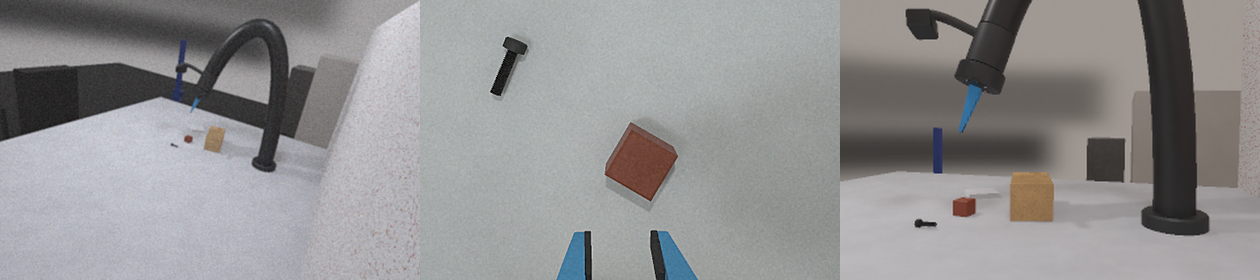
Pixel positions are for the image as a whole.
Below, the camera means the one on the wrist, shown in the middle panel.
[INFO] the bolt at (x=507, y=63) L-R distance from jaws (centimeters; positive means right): -5
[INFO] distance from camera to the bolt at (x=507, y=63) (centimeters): 26
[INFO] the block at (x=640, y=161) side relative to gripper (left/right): right
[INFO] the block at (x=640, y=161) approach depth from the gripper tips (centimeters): 10
